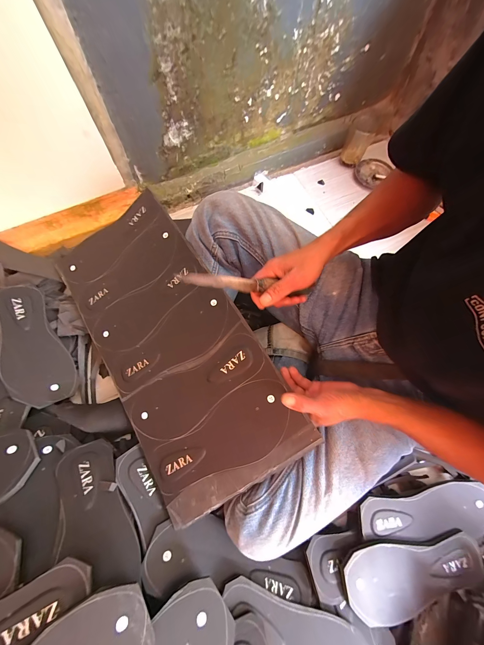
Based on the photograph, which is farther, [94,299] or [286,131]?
[286,131]

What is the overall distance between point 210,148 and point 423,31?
59.3 centimetres

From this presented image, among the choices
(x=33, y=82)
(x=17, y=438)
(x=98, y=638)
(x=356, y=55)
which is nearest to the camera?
(x=98, y=638)

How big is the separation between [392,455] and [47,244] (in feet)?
2.718

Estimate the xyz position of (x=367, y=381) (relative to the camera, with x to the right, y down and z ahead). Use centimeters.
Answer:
(20.2, 9.7, 36.5)

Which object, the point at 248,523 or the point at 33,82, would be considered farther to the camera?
the point at 33,82

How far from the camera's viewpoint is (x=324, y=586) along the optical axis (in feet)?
1.049

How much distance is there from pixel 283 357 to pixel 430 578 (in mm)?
425

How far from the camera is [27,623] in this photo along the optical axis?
0.727 ft

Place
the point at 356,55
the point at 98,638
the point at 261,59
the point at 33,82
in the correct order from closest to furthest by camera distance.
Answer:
the point at 98,638 < the point at 33,82 < the point at 261,59 < the point at 356,55

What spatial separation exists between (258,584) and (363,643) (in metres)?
0.165

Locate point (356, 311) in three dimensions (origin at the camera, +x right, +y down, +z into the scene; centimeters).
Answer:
(19.7, -1.5, 39.9)

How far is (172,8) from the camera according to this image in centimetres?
41.7

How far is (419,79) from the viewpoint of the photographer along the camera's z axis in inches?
26.46

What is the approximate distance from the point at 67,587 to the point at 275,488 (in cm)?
25.9

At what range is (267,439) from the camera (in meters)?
0.322

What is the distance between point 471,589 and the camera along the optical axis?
35.5 centimetres

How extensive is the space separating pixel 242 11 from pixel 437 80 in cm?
54.4

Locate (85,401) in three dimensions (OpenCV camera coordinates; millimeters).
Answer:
(-317, 164, 472)

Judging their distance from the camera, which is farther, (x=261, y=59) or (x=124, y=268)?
(x=261, y=59)

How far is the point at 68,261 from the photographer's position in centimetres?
51.1

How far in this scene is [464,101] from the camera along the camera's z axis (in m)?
0.234

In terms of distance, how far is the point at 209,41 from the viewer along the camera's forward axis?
1.533ft
